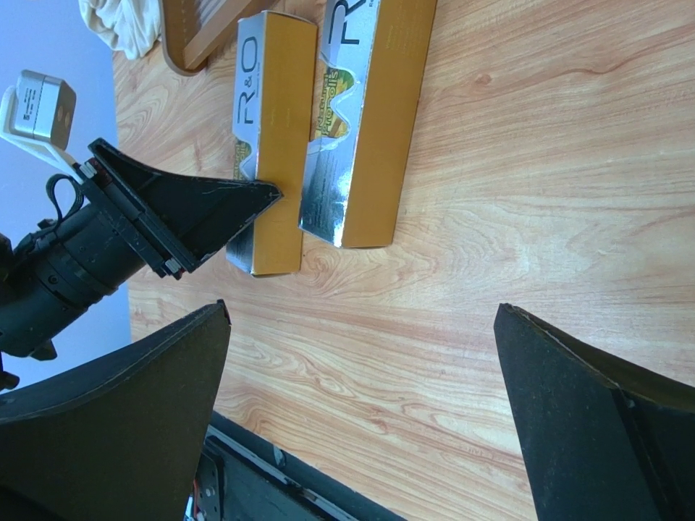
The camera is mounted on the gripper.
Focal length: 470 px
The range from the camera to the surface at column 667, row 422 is 6 centimetres.
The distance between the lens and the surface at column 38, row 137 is 30 centimetres.
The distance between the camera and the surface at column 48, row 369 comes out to 76 centimetres.
